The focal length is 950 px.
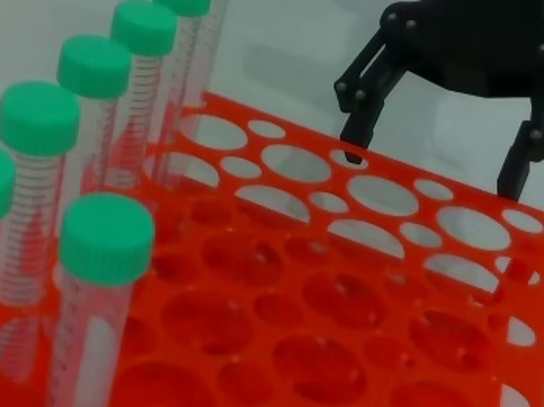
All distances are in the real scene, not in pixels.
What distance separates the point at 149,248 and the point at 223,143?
0.205 metres

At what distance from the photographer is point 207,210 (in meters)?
0.354

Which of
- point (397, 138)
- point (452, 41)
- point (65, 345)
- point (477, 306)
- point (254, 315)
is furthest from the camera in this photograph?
point (397, 138)

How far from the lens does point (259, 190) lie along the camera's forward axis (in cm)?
38.6

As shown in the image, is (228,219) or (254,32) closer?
(228,219)

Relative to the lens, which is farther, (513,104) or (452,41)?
(513,104)

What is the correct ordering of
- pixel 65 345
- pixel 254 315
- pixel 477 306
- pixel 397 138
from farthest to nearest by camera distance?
pixel 397 138 → pixel 477 306 → pixel 254 315 → pixel 65 345

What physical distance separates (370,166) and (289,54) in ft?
0.655

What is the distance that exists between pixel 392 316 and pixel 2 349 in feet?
0.432

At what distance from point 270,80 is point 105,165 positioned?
0.263 meters

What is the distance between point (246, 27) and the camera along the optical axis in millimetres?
610

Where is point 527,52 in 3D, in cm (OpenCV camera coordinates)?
(11.9, -7.1, 45.5)

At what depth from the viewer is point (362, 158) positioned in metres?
0.415

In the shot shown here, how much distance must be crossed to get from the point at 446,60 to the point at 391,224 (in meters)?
0.118

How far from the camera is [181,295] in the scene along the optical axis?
0.994 ft

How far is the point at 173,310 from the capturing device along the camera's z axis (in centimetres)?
30.1

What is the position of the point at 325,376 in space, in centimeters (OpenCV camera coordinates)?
(1.6, 5.4, 30.2)

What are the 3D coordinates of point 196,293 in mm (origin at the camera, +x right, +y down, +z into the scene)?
(-24, 29, 306)

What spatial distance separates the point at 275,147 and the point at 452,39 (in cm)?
11.3

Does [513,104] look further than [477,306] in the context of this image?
Yes

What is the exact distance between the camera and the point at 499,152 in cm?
55.5

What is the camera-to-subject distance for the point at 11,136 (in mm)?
240

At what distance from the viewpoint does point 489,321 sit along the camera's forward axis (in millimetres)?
348
